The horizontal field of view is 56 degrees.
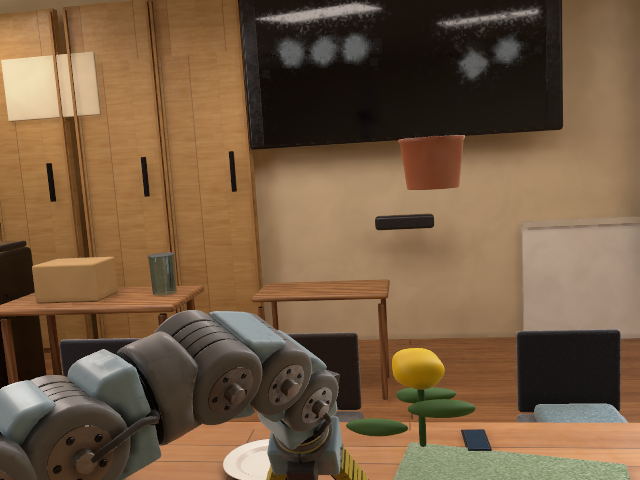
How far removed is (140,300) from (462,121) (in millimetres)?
2881

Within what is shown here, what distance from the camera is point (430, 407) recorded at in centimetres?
141.2

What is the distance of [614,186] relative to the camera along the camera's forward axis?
16.757ft

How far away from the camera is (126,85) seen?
5.32 meters

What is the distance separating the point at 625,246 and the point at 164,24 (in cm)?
436.8

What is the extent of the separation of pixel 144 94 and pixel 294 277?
211.7cm

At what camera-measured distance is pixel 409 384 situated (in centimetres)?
146.3

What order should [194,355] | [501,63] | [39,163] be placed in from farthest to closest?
1. [39,163]
2. [501,63]
3. [194,355]

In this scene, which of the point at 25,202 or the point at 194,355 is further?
the point at 25,202

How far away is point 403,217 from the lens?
16.675 feet

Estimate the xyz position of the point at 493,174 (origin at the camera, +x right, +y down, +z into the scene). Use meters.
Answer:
(1.511, -0.570, 5.230)

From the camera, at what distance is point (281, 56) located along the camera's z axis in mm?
5042

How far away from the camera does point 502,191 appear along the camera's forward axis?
206.27 inches

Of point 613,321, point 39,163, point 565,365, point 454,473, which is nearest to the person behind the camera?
point 454,473

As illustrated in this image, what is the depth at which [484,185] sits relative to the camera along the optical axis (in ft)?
17.23

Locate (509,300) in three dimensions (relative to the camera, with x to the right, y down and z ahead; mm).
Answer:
(1690, 540, 5358)

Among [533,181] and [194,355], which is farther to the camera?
[533,181]

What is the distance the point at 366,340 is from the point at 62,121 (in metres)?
3.40

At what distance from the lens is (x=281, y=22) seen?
16.418 feet

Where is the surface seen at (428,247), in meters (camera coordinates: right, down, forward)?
(0.974, 0.067, 5.393)

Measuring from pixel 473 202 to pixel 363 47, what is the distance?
163.6 cm

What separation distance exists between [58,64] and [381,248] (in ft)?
10.91

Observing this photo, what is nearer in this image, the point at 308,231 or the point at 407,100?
the point at 407,100
